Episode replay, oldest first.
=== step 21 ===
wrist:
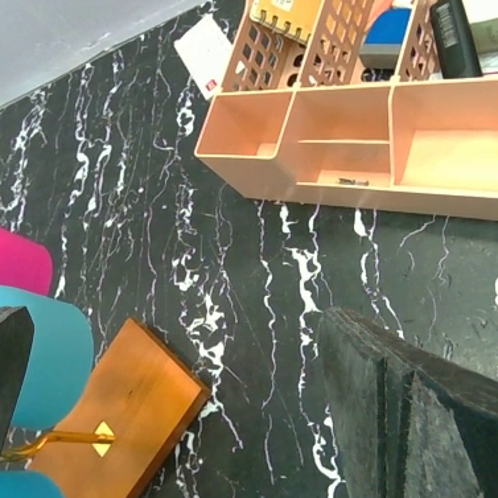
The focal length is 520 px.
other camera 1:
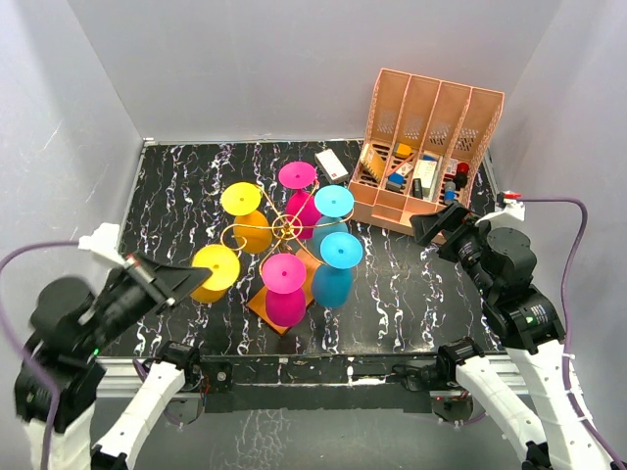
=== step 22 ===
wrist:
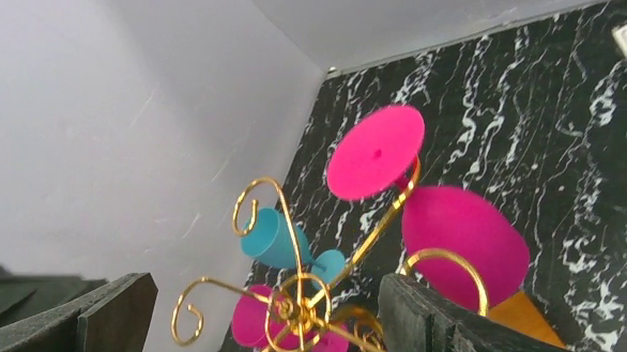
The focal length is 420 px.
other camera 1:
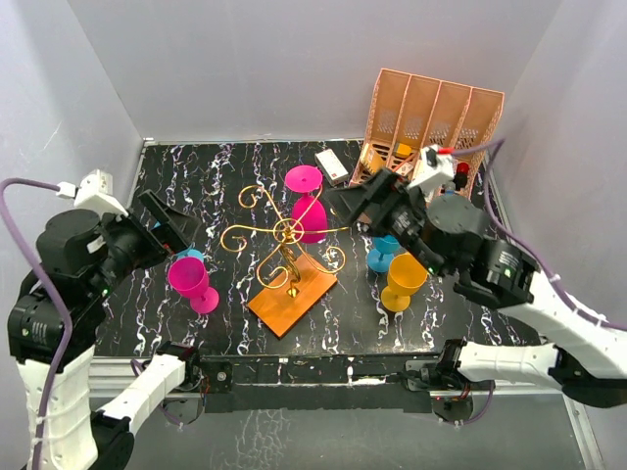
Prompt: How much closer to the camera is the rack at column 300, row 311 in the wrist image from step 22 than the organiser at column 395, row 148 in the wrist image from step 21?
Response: 4.1 inches

